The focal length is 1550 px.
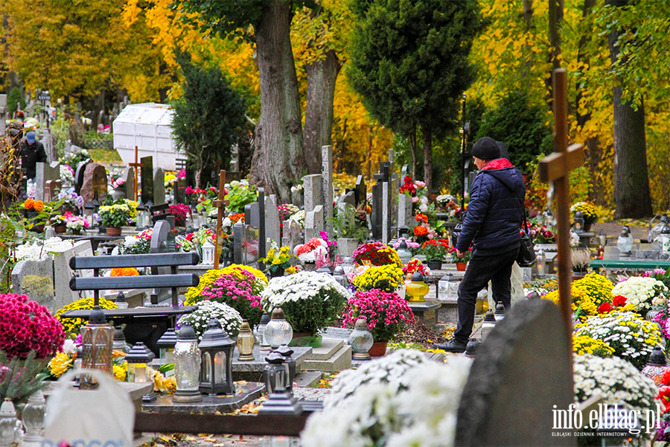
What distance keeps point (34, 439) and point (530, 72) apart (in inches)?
1476

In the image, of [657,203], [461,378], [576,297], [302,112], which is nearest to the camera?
[461,378]

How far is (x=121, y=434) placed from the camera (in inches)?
175

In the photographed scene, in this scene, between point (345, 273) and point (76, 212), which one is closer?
point (345, 273)

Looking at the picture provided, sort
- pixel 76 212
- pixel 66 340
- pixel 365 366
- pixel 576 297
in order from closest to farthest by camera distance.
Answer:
pixel 365 366, pixel 66 340, pixel 576 297, pixel 76 212

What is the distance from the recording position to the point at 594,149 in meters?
52.1

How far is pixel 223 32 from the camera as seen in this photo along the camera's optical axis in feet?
114

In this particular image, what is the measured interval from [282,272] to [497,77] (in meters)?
24.8

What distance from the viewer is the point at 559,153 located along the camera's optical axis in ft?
17.2

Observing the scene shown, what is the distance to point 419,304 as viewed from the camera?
1816 centimetres

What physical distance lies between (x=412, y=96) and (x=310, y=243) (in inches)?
580

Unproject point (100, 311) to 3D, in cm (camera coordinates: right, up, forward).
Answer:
(-144, -54, 947)

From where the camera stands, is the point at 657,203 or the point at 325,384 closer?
the point at 325,384

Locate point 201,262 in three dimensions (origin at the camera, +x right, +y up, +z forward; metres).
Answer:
(-2.04, -0.60, 23.56)

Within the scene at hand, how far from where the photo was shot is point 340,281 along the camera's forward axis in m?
18.4

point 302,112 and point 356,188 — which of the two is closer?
point 356,188

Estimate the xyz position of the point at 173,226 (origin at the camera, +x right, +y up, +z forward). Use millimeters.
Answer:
(-2929, -47, 27953)

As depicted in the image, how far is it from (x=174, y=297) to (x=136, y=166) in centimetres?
2336

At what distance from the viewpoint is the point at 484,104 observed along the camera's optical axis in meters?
44.6

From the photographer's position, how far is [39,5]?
76.5 m

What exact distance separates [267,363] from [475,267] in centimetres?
363

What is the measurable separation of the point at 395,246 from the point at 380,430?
18.7m

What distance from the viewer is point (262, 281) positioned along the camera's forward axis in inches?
629
